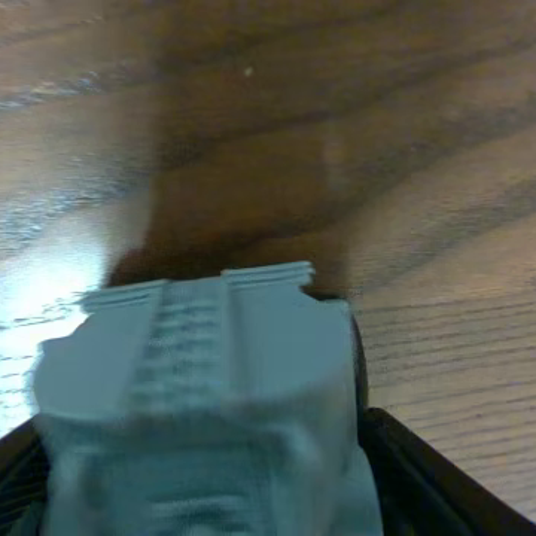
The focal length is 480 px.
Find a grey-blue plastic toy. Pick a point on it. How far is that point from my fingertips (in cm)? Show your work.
Where the fingertips would meet: at (214, 443), depth ≈ 9.5 cm
Grey-blue plastic toy: at (195, 387), depth ≈ 6.8 cm
Forward = object depth - fingertip depth = 6.8 - 9.5 = -2.7 cm
Right of the fingertips ≈ -0.3 cm
Down from the fingertips ≈ -1.8 cm
Distance = √(forward² + right² + down²) = √((-2.7)² + (-0.3)² + (-1.8)²) = 3.3 cm
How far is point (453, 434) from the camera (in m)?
0.141
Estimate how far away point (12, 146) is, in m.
0.112
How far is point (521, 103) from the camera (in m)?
0.109
